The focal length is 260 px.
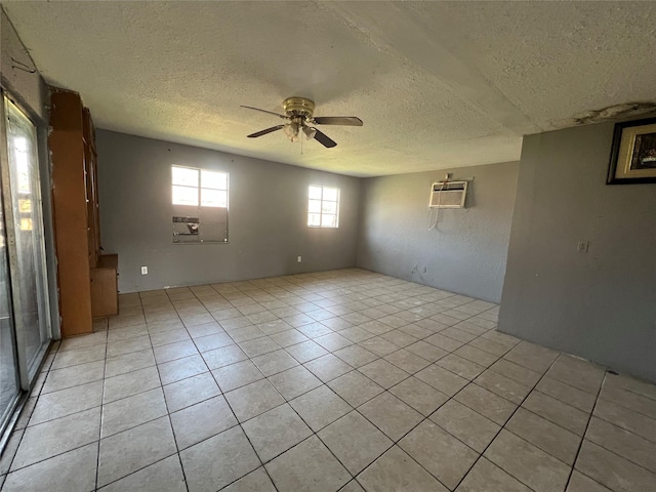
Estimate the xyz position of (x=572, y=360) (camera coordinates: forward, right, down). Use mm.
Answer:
(2557, 2384, 1115)

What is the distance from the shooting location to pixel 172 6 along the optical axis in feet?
4.24

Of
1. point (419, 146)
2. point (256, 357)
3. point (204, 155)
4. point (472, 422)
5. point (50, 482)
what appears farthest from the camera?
point (204, 155)

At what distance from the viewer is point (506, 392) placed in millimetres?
2018

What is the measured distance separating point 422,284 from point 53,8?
5479 mm

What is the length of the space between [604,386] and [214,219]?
16.5 ft

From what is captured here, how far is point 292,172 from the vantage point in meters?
5.27

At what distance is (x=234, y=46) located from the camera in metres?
1.59

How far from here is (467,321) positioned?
3.42 m

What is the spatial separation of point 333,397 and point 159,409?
113 cm

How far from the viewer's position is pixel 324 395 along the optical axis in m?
1.88

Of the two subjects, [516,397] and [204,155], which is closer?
[516,397]

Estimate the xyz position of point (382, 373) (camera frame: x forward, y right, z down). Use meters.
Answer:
(2.17, 0.45, 1.05)

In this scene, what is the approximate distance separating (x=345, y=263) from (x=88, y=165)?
499 centimetres

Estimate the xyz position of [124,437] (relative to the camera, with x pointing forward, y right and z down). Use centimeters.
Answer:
(146, -113, 106)

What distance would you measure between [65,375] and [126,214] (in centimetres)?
246

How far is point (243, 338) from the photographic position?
8.70 ft

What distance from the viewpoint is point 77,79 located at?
2104 mm

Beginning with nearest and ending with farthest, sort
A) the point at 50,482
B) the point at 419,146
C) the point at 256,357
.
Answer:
the point at 50,482
the point at 256,357
the point at 419,146

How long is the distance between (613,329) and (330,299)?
10.0 ft

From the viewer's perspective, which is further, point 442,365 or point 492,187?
point 492,187

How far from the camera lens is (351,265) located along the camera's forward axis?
6691mm
